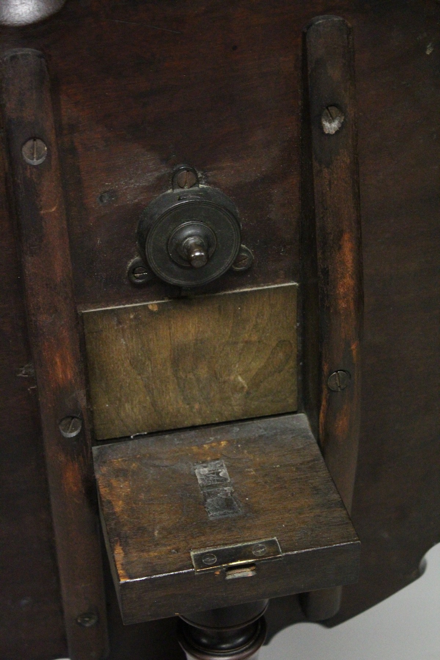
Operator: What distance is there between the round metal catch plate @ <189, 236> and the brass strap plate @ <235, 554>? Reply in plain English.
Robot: Roughly 18.1 cm.
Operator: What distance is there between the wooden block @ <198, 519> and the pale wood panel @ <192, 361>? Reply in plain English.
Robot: Roughly 10.4 cm.
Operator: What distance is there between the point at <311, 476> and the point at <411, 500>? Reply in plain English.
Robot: Roughly 16.8 cm.
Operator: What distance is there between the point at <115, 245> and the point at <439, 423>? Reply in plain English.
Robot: Roughly 27.3 cm.
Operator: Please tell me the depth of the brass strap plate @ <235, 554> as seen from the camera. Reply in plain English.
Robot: Approximately 83.9 cm.
